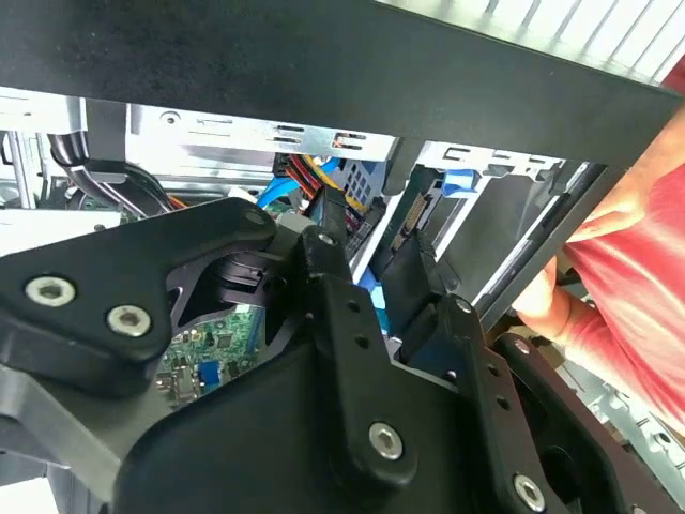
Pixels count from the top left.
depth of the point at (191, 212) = 10.1 cm
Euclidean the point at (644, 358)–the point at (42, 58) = 87.5 cm
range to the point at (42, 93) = 9.8 cm
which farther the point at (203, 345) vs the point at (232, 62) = the point at (203, 345)
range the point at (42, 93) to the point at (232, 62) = 4.5 cm
